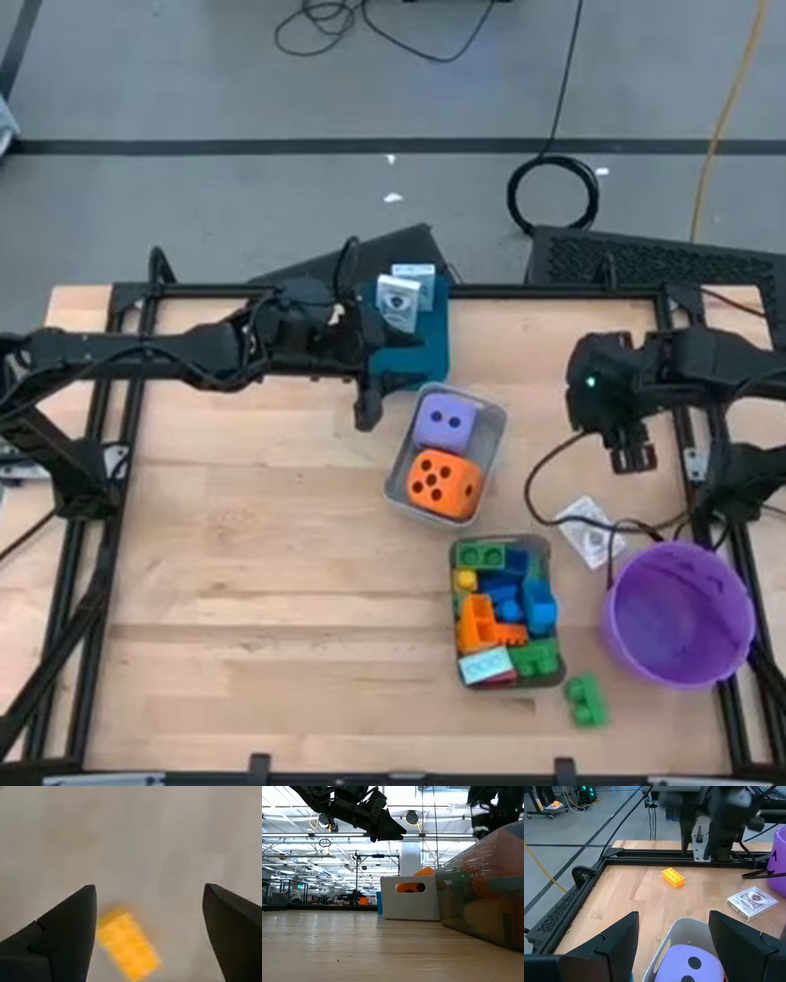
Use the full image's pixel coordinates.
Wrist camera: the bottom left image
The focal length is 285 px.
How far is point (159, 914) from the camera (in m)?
0.265
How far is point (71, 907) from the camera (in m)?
0.083
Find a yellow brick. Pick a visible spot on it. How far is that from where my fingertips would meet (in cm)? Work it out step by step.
Where the fingertips would meet: at (149, 895), depth ≈ 10.9 cm
Yellow brick: at (129, 944), depth ≈ 24.1 cm
Forward = object depth − fingertip depth = 24.1 − 10.9 = 13.2 cm
Right of the fingertips ≈ -0.4 cm
Down from the fingertips ≈ 6.4 cm
Total distance = √(forward² + right² + down²) = √(13.2² + (-0.4)² + 6.4²) = 14.7 cm
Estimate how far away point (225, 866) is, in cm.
27.6
